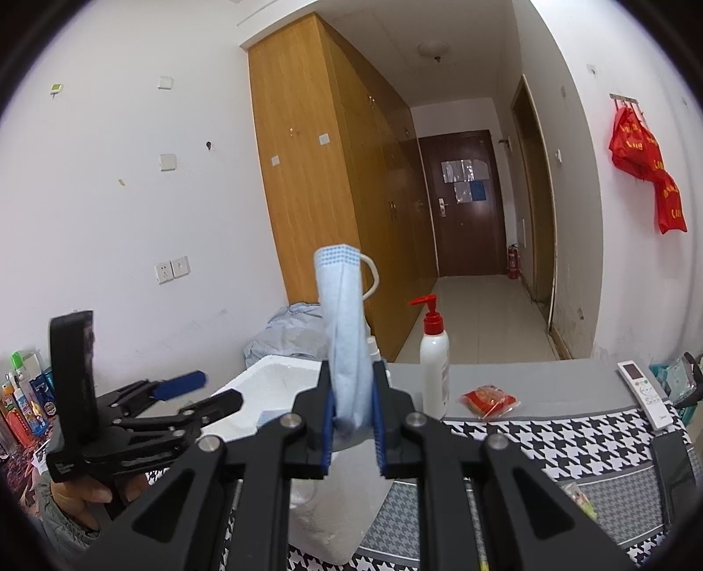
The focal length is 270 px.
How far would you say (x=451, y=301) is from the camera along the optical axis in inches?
112.37

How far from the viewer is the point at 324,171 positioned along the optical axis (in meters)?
1.372

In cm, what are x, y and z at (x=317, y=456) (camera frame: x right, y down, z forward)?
(-1.0, 4.5, 6.7)

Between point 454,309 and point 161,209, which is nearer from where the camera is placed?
point 161,209

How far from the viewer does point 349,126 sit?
1.358 m

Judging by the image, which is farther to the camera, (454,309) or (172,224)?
(454,309)

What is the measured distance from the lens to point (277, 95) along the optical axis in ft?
4.227

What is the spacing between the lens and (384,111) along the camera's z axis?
199.1cm

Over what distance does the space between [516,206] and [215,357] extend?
355.3cm

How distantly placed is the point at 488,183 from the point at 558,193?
2014 millimetres

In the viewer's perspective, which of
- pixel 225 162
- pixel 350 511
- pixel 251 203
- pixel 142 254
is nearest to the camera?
pixel 350 511

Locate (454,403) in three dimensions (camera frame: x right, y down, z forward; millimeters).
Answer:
(172, 175, 405)

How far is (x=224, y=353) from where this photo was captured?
1296 mm

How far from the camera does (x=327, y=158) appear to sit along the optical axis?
1.333 m

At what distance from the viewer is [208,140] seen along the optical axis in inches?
44.84

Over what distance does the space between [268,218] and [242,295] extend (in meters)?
0.529

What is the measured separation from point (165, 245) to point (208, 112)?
0.823m

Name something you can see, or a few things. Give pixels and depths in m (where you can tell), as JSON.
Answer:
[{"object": "blue face mask", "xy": [345, 337], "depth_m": 0.106}, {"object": "remote", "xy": [643, 390]}, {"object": "pump bottle", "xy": [435, 368], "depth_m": 0.347}]
